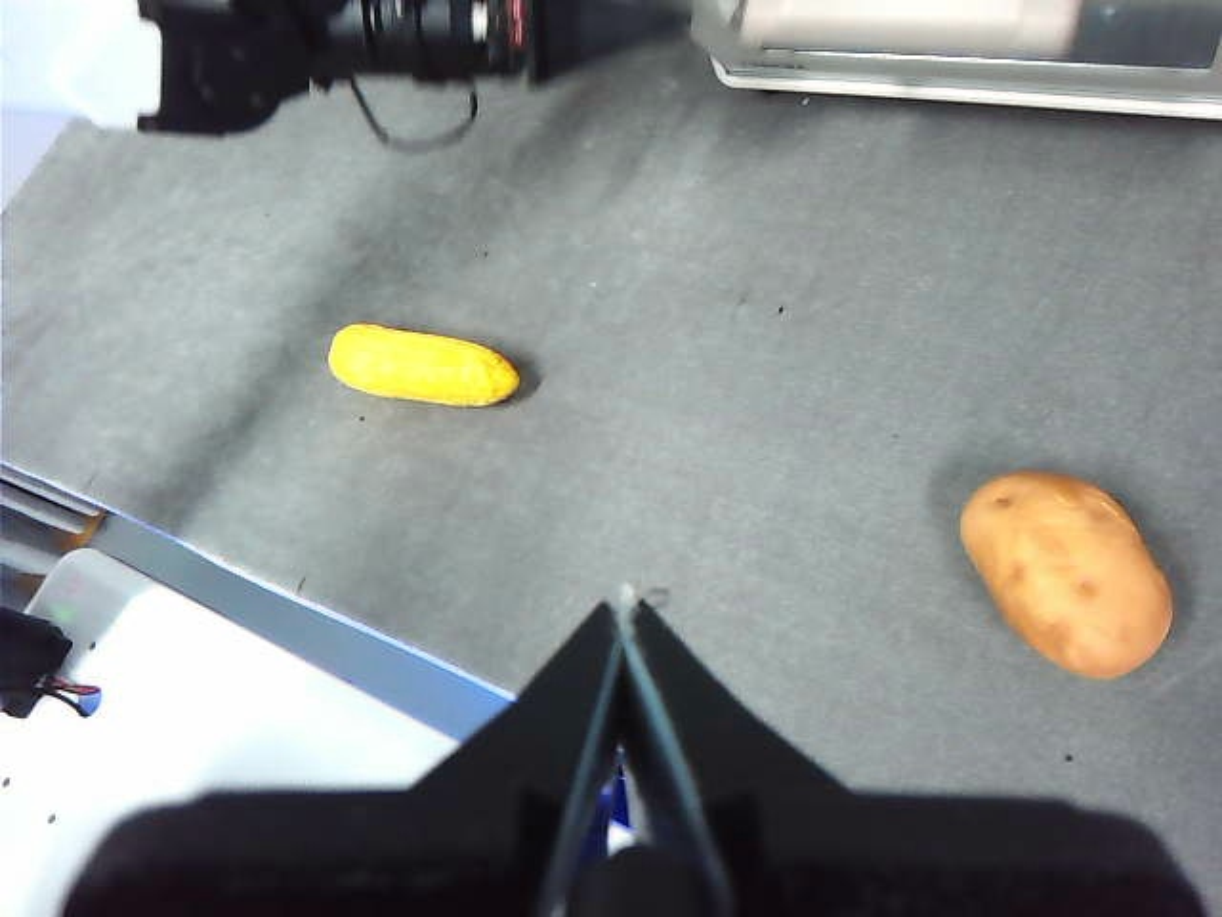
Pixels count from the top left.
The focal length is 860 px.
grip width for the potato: 0.062m
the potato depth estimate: 0.335m
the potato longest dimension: 0.090m
